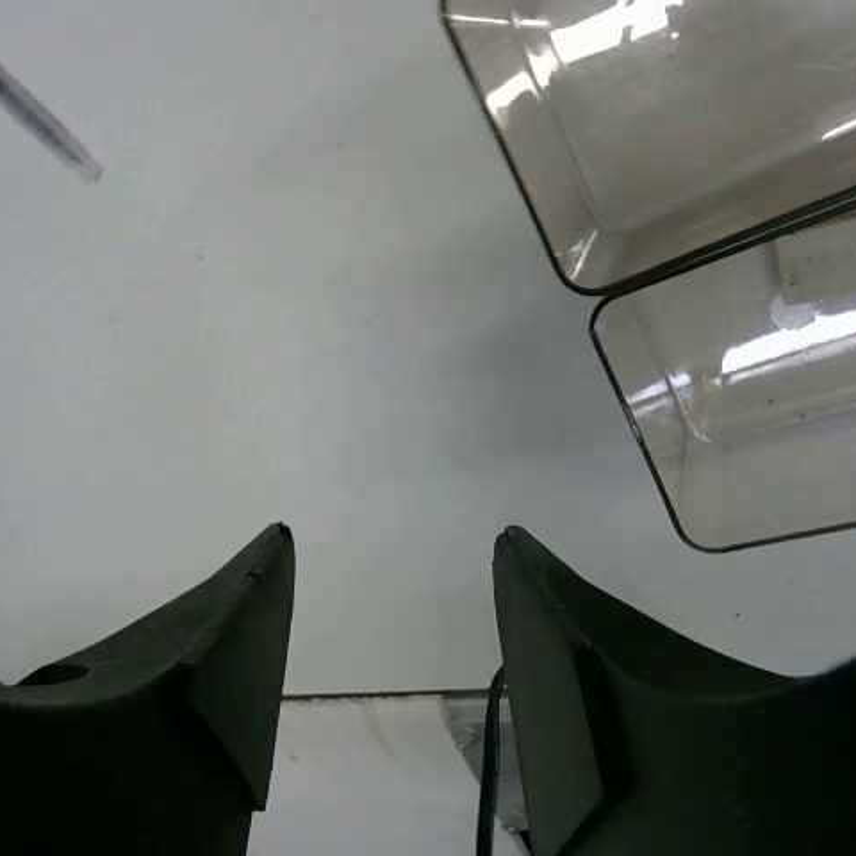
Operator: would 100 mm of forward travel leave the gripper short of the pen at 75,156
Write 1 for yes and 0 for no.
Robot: 1
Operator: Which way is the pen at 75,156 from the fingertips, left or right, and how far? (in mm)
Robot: left 129
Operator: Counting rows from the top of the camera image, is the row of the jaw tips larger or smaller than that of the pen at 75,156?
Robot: larger
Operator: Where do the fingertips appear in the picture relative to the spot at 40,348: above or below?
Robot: below
